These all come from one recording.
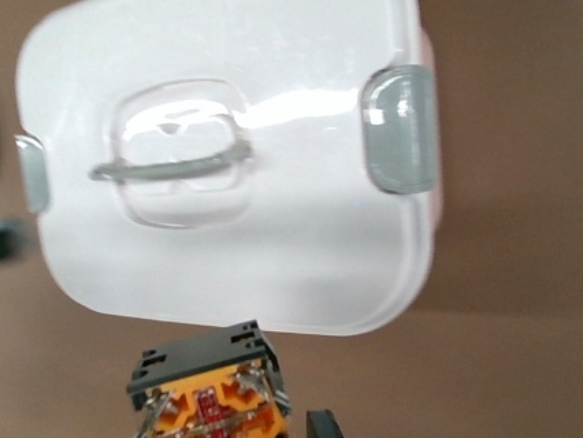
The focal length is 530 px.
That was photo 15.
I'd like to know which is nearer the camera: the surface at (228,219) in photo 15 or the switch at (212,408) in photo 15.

The switch at (212,408) in photo 15

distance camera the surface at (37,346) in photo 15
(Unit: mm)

Roughly 734 mm

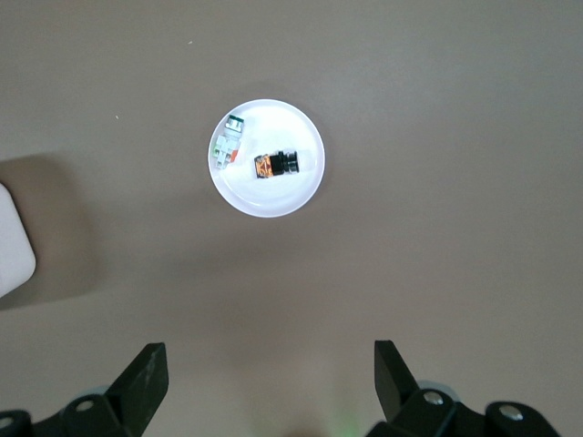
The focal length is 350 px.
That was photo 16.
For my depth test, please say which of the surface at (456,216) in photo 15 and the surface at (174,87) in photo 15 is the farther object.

The surface at (456,216) in photo 15

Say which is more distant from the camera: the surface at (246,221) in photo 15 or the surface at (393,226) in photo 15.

The surface at (246,221) in photo 15

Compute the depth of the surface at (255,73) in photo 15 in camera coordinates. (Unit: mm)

Roughly 320 mm

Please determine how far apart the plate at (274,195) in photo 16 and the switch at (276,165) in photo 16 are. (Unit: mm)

Roughly 58 mm

